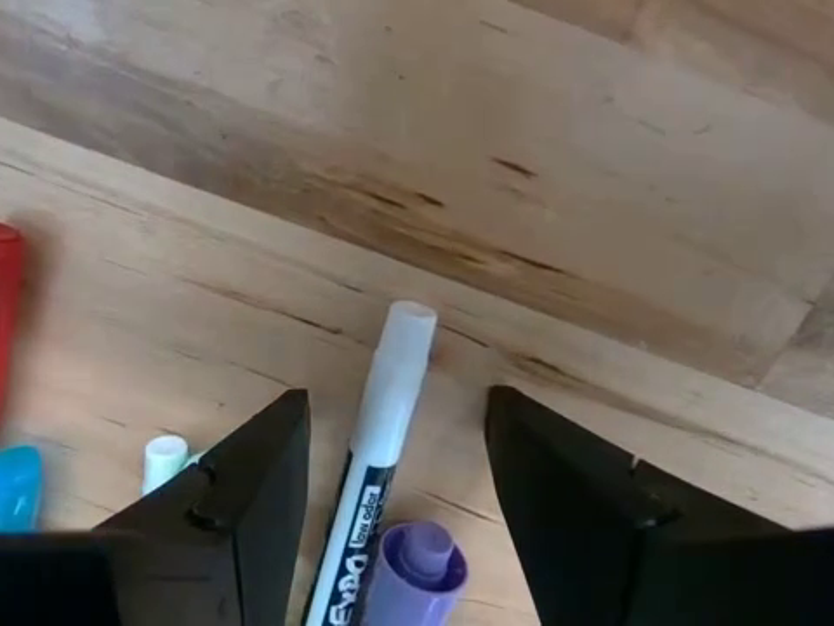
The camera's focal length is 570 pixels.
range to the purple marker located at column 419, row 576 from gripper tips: 3cm
